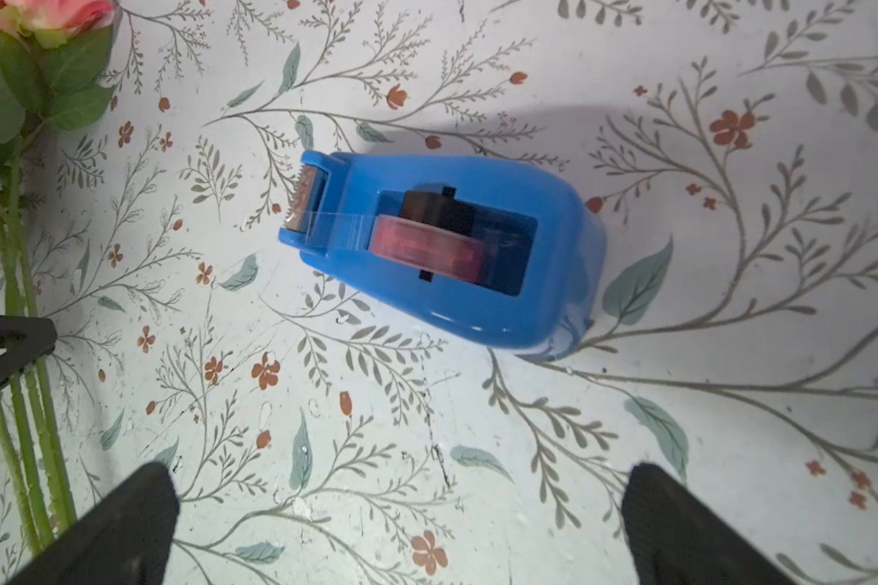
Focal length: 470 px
In the direction the gripper is pointing, how far off is the blue tape dispenser? I need it in centimetres. Digits only.
Answer:
6.6
In the image from the wrist camera, what shift lines the gripper up on the blue tape dispenser? I need it in centimetres.
Answer:
right: 2.0; up: 2.0
to get to the floral table sheet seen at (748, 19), which way does the gripper go and how far on each axis
I need it in centimetres.
Answer:
right: 12.2; up: 7.5; forward: 11.8
